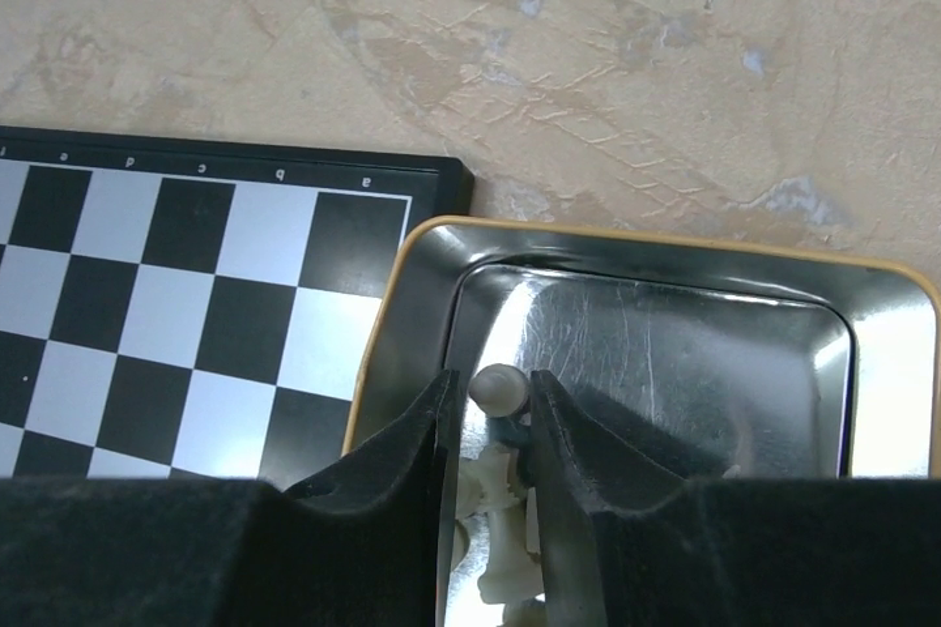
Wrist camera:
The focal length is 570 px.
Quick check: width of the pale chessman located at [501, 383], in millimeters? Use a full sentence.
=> The span of the pale chessman located at [501, 383] from edge to edge is 17 millimeters.
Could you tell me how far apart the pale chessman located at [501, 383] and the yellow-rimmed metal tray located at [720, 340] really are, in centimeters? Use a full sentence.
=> A string stretched from the pale chessman located at [501, 383] to the yellow-rimmed metal tray located at [720, 340] would measure 6.4 centimeters.
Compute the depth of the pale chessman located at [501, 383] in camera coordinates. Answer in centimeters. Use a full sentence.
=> The pale chessman located at [501, 383] has a depth from the camera of 16.9 centimeters.
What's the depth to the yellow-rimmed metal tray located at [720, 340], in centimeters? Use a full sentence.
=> The estimated depth of the yellow-rimmed metal tray located at [720, 340] from the camera is 15.9 centimeters.
